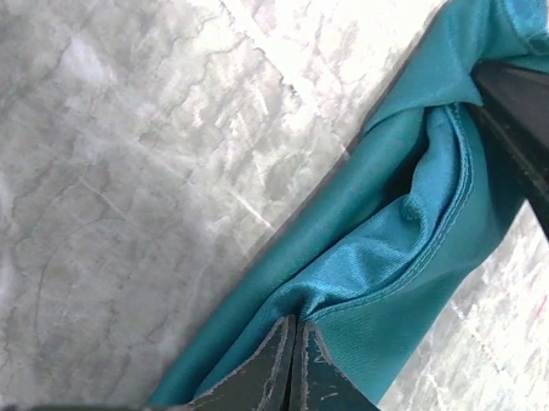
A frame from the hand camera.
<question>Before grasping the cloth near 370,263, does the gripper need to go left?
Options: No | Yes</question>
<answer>No</answer>
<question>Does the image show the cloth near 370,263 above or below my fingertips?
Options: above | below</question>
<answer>above</answer>
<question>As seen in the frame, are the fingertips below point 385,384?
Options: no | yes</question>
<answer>no</answer>
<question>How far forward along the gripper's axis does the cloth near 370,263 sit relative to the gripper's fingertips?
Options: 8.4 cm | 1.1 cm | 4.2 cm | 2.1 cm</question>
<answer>2.1 cm</answer>
